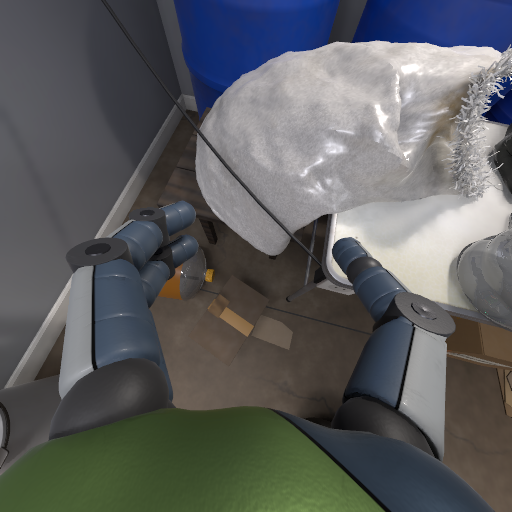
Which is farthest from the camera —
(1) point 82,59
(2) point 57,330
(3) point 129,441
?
(2) point 57,330

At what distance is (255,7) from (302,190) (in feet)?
1.77

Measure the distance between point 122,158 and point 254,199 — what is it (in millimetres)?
1026

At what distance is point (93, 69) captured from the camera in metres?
0.81

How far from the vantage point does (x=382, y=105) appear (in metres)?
0.33

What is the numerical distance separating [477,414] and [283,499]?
1556 mm

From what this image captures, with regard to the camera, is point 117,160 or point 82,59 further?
point 117,160

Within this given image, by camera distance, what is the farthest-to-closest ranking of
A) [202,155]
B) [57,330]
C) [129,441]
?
[57,330] → [202,155] → [129,441]

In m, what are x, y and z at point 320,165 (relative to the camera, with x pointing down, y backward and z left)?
(-0.181, -0.388, -0.129)

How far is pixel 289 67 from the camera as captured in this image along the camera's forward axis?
0.43m

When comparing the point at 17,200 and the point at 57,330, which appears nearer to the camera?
the point at 17,200

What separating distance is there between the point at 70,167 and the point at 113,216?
1.005ft

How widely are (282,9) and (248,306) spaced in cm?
93.3

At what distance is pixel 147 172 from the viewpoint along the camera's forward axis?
4.135 ft

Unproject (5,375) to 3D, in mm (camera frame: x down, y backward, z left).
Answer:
(476, -772, 997)

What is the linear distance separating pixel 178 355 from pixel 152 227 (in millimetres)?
1034

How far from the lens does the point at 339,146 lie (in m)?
0.37

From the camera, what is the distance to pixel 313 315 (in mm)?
1034

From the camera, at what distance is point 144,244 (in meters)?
0.08

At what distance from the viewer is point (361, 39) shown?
651 mm

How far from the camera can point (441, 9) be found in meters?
0.48

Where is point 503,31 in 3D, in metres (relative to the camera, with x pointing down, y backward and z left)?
(-0.537, -0.464, -0.592)

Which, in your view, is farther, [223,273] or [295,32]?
[223,273]
